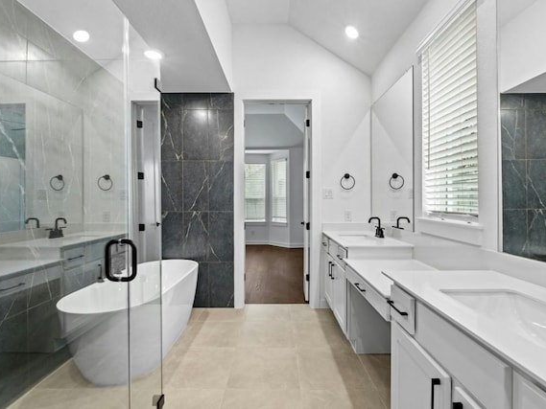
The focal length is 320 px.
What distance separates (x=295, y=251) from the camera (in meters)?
7.35

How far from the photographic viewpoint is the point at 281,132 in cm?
737

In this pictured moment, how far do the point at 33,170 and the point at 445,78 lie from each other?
2317mm

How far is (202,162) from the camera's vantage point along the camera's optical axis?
11.8ft

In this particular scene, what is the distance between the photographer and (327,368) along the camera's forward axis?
235 cm

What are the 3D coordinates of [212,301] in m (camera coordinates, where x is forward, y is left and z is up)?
(3.62, 0.69, -1.10)

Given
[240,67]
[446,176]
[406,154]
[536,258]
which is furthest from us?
[240,67]

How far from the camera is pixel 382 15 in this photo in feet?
8.93

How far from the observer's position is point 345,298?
8.50 ft

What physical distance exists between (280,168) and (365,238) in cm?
500

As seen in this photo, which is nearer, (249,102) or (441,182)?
(441,182)

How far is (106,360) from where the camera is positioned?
54.0 inches

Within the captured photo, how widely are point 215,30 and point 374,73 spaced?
183 cm

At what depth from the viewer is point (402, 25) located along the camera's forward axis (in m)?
2.70

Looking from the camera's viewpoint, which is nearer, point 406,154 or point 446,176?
point 446,176

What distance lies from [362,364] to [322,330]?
2.10 ft

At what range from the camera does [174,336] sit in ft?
8.81

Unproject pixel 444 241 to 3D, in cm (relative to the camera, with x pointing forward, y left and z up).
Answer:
(210, -115, -25)

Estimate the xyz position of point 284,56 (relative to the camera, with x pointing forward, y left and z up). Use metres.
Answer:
(3.61, -0.13, 1.70)

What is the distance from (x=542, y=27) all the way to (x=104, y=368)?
2286 millimetres

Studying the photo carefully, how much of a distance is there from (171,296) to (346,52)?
120 inches

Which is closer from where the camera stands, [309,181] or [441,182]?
[441,182]

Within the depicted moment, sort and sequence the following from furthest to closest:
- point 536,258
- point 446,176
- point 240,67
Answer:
point 240,67, point 446,176, point 536,258
